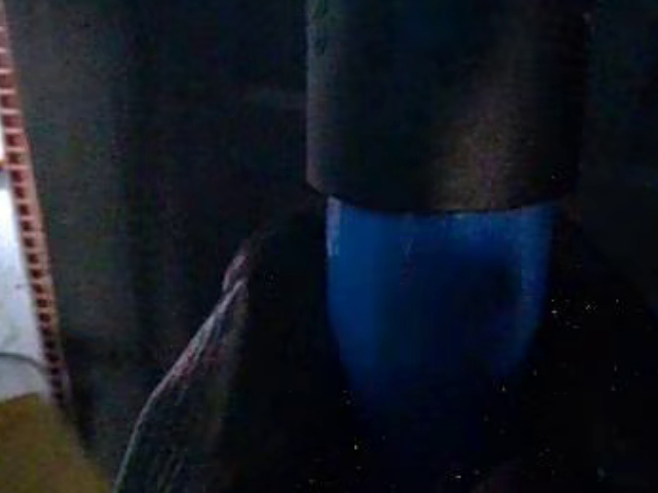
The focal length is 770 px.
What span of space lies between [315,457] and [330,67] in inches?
1.23

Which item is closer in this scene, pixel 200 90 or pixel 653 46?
pixel 653 46

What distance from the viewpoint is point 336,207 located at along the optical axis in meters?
0.064

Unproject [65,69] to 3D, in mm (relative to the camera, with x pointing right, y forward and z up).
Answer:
(-235, 683, 159)

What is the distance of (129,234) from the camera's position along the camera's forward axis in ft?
2.614

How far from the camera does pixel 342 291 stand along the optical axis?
0.066m

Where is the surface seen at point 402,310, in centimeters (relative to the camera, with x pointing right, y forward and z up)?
(0.6, 6.3, -0.5)

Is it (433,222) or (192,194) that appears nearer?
(433,222)

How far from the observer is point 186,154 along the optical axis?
72.5cm

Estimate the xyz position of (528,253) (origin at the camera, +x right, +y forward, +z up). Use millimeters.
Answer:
(16, 61, 0)

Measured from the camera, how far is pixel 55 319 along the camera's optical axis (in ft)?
2.724

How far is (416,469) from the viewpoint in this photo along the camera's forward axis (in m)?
0.070

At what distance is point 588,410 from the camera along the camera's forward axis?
0.200 feet

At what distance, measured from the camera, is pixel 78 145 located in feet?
2.388

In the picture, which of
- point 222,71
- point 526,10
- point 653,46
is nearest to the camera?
point 526,10

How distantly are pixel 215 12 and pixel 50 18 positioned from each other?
0.146 meters

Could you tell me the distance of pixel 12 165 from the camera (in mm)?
732

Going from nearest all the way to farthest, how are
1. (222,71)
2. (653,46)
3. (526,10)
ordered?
(526,10)
(653,46)
(222,71)

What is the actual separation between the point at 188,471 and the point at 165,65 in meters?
0.662

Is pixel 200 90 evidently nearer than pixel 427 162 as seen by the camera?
No

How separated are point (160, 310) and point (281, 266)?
0.796m

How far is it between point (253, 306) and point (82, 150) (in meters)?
0.708

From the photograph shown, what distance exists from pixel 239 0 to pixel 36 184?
10.87 inches
